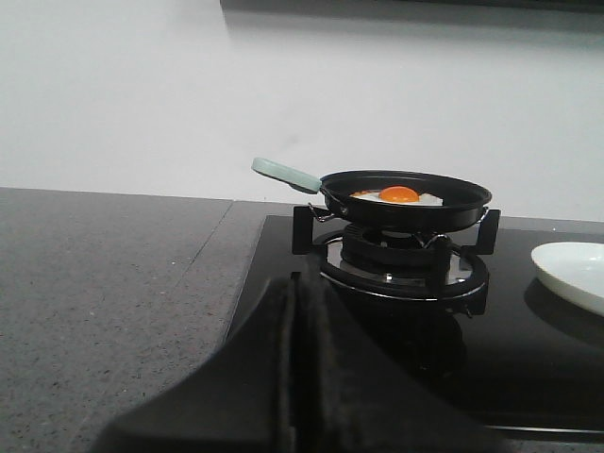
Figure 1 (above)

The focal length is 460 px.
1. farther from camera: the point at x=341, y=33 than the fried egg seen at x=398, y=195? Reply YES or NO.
YES
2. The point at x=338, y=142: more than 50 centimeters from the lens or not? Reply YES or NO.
YES
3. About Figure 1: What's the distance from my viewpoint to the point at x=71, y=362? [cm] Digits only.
29.5
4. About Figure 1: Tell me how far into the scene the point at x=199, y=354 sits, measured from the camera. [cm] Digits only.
30.9
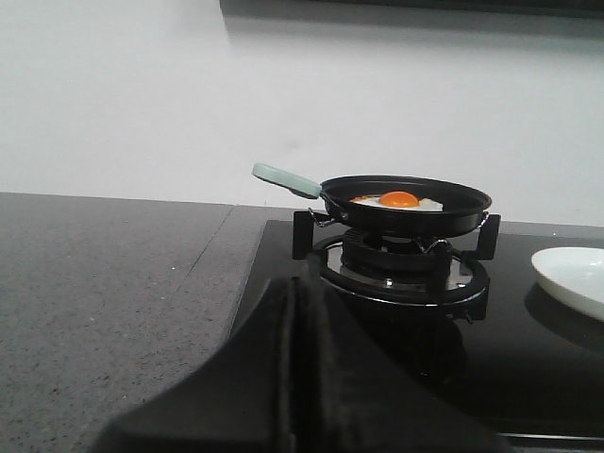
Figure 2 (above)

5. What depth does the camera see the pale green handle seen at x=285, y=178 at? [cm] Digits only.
37.9
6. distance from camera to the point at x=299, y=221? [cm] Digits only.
44.7
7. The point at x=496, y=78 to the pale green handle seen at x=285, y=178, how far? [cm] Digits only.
47.4
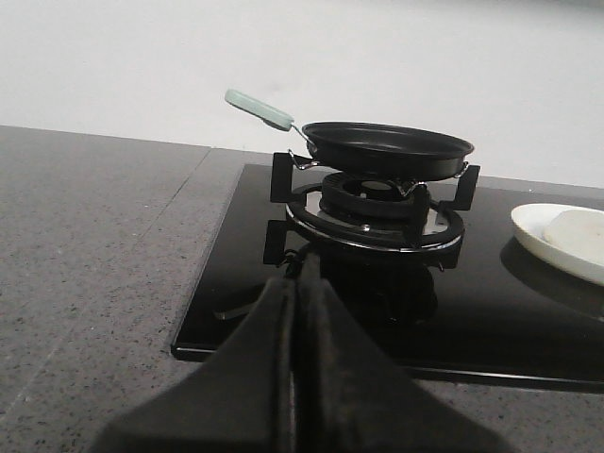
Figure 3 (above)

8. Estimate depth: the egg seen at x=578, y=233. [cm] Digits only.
47.5
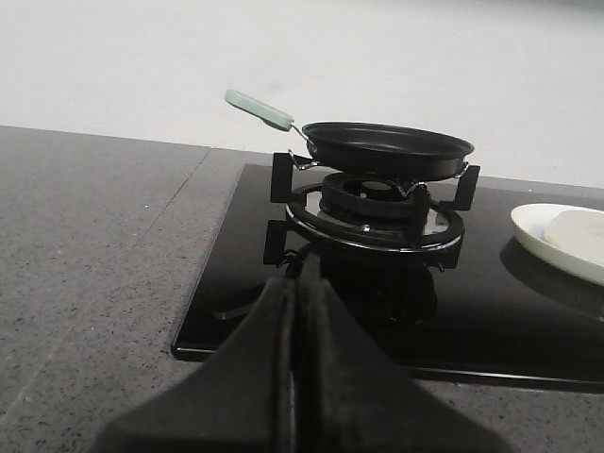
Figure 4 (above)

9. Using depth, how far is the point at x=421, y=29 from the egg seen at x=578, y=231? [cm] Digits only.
36.3
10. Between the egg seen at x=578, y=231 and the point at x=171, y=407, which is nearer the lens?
point at x=171, y=407
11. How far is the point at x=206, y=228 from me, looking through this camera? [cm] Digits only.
41.4
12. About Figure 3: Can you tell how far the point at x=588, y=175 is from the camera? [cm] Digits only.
76.4
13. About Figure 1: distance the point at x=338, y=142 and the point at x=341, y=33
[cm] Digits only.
16.1
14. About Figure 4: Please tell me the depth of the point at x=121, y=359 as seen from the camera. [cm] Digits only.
24.1
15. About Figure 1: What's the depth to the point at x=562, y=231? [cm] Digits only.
67.8
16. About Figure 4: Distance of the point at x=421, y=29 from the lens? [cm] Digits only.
67.9
